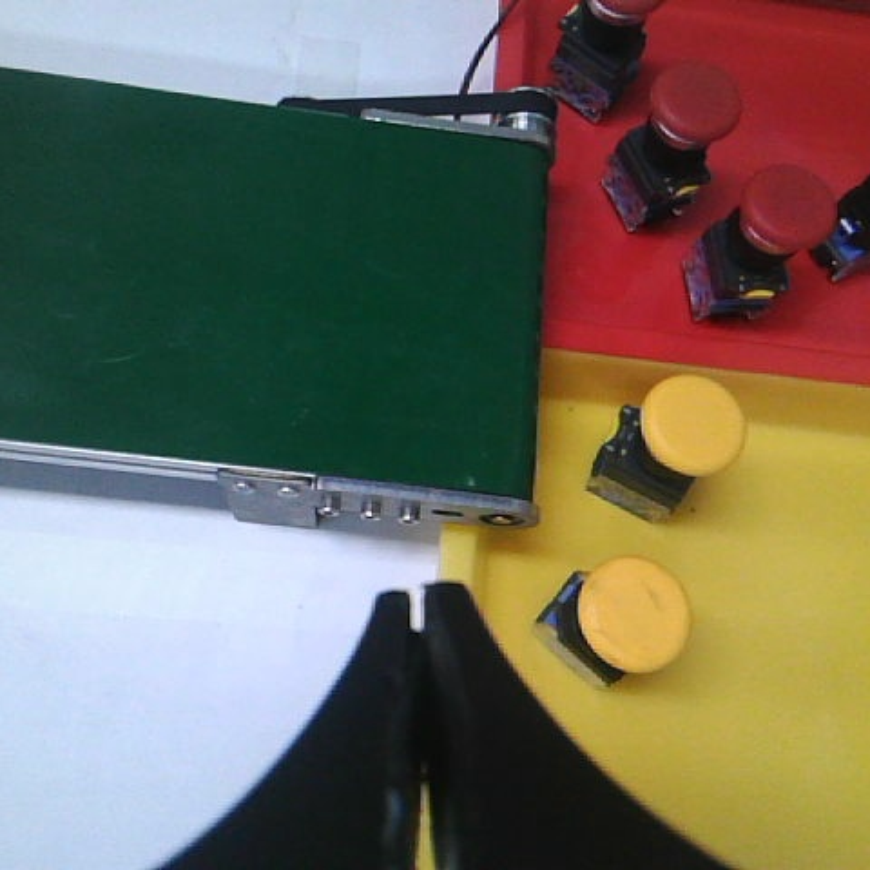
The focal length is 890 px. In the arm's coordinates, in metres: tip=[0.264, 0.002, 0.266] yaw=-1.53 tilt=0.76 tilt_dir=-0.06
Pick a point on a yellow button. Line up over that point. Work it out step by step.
Yellow button: pixel (631, 606)
Spot straight below the gripper: (376, 746)
Offset right in the picture: about 0.082 m
Offset up in the picture: about 0.039 m
Picture right, in the arm's axes = (cos(yaw), sin(yaw)) = (cos(-1.53), sin(-1.53)) = (0.041, -0.999)
Picture up, in the arm's axes = (-sin(yaw), cos(yaw)) = (0.999, 0.041)
Move = offset right * picture right + offset up * picture up = 0.082 * (0.041, -0.999) + 0.039 * (0.999, 0.041) = (0.042, -0.080) m
Goal = tip + move = (0.264, 0.002) + (0.042, -0.080) = (0.306, -0.078) m
Distance to move = sqrt(0.042^2 + (-0.080)^2) = 0.090 m
Already lined up (within 0.02 m)? 0.090 >= 0.02, so no
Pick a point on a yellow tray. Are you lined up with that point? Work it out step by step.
Yellow tray: pixel (816, 733)
Spot straight below the gripper: (376, 746)
Offset right in the picture: about 0.175 m
Offset up in the picture: about 0.003 m
Picture right, in the arm's axes = (cos(yaw), sin(yaw)) = (cos(-1.53), sin(-1.53)) = (0.041, -0.999)
Picture up, in the arm's axes = (-sin(yaw), cos(yaw)) = (0.999, 0.041)
Move = offset right * picture right + offset up * picture up = 0.175 * (0.041, -0.999) + 0.003 * (0.999, 0.041) = (0.010, -0.175) m
Goal = tip + move = (0.264, 0.002) + (0.010, -0.175) = (0.274, -0.173) m
Distance to move = sqrt(0.010^2 + (-0.175)^2) = 0.175 m
Lined up (within 0.02 m)? 0.175 >= 0.02, so no
